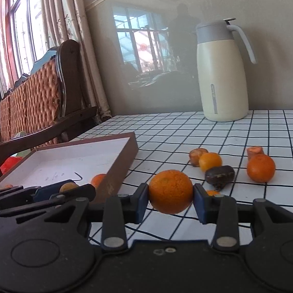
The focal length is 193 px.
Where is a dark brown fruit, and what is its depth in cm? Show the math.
Position in the image: (219, 175)
Endpoints: (209, 184), (231, 166)
Apparent span = √((231 − 209)² + (184 − 166)²) = 28 px
Real span ≈ 3.8 cm
Depth = focal length × real span / apparent span = 193 × 3.8 / 28 = 26.2 cm
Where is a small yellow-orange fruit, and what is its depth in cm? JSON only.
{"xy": [210, 162], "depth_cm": 28.7}
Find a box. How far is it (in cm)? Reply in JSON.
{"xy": [114, 171], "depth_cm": 29.3}
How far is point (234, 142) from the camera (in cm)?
38.1
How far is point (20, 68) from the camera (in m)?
1.476
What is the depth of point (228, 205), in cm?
8.4
